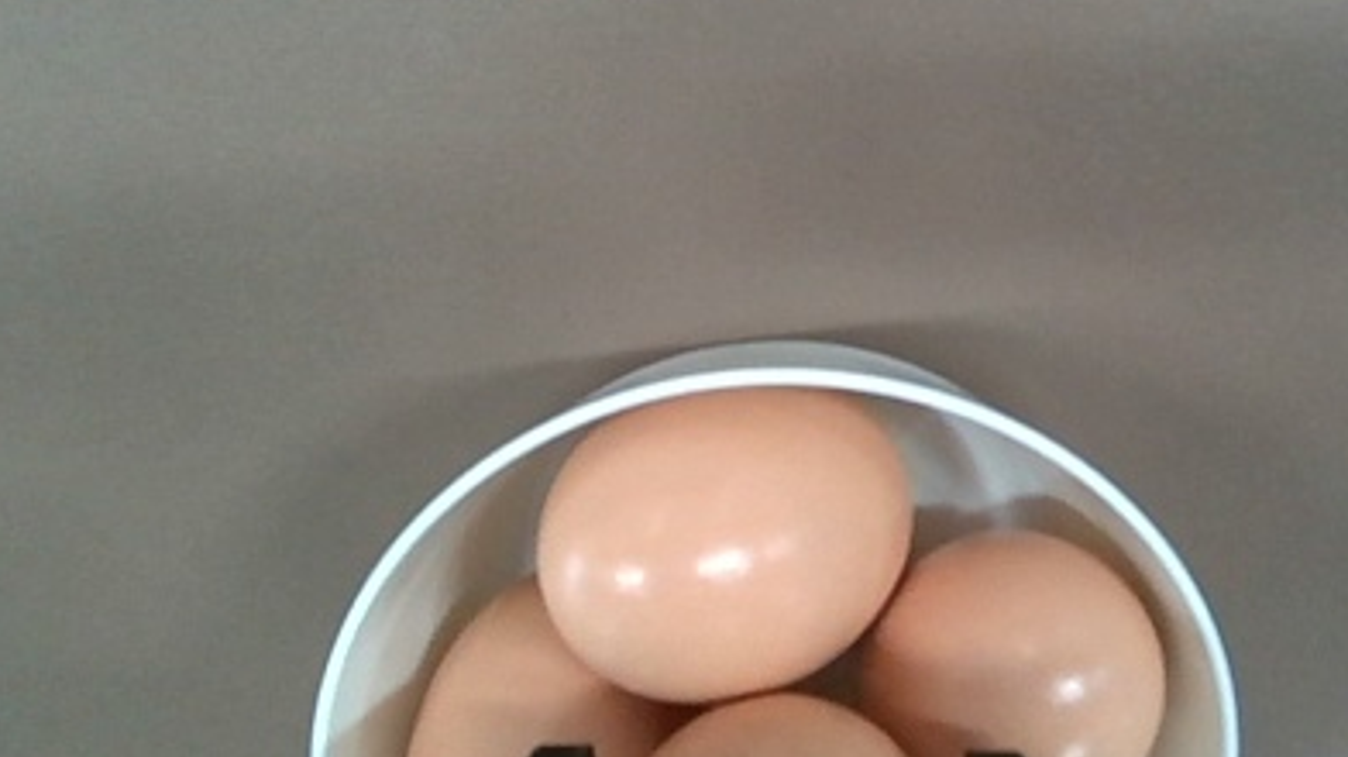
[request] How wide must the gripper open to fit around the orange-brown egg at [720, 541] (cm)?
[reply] About 4.5 cm.
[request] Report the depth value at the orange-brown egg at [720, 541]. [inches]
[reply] Around 6.1 in.
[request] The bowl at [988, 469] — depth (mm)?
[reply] About 189 mm.
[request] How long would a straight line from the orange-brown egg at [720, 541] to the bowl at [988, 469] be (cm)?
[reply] About 4.8 cm.
